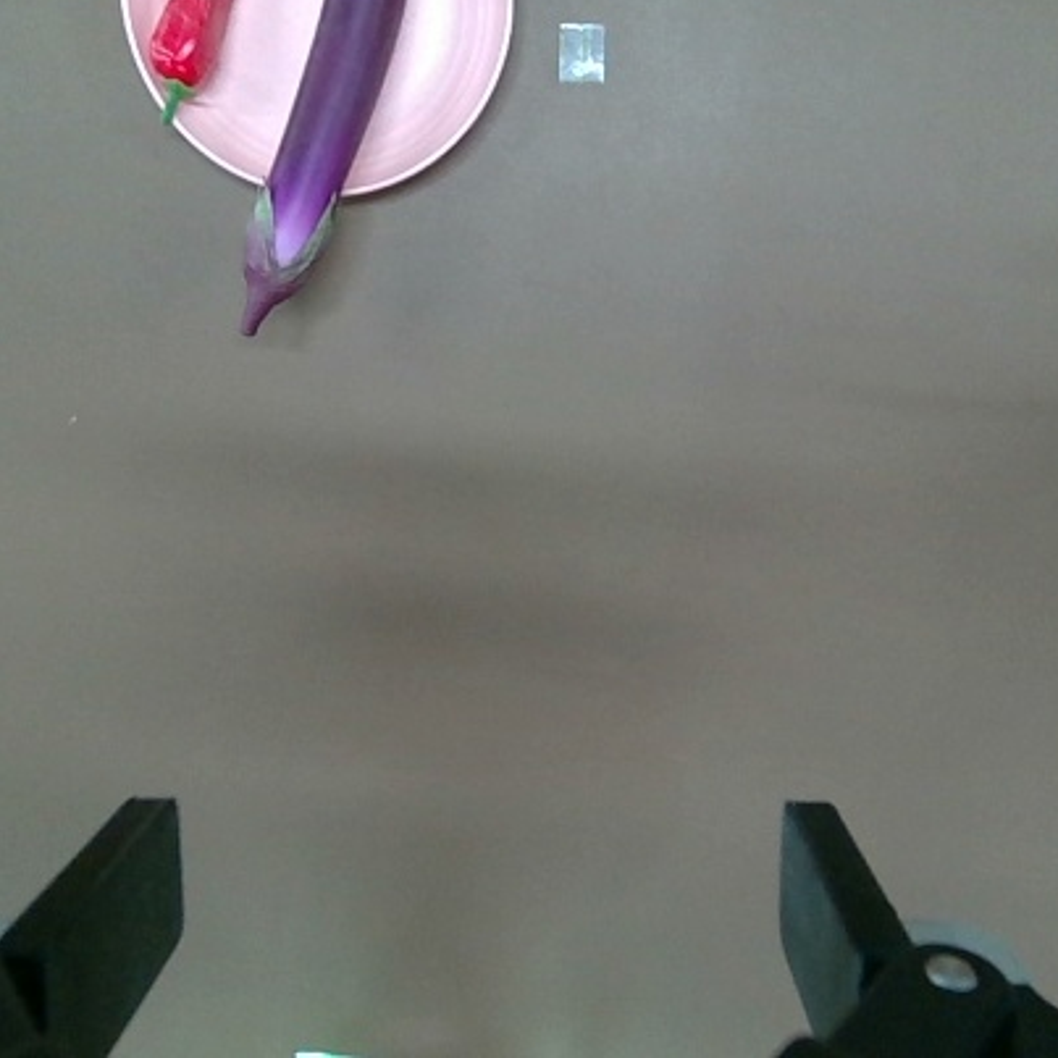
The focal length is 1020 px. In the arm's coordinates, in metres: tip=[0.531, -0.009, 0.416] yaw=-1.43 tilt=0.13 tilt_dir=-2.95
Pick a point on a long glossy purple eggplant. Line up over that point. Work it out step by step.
Long glossy purple eggplant: at (358, 32)
Going straight down, the gripper lands at: (525, 385)
Offset right in the picture ≈ -0.078 m
Offset up in the picture ≈ 0.183 m
Picture right, in the arm's axes = (cos(yaw), sin(yaw)) = (cos(-1.43), sin(-1.43)) = (0.140, -0.990)
Picture up, in the arm's axes = (-sin(yaw), cos(yaw)) = (0.990, 0.140)
Move = offset right × picture right + offset up × picture up = -0.078 × (0.140, -0.990) + 0.183 × (0.990, 0.140) = (0.170, 0.103) m
Target = tip + move = (0.531, -0.009) + (0.170, 0.103) = (0.701, 0.094) m
Distance to move = √(0.170² + 0.103²) = 0.199 m
Lined up already (within 0.02 m)? 0.199 ≥ 0.02, so no
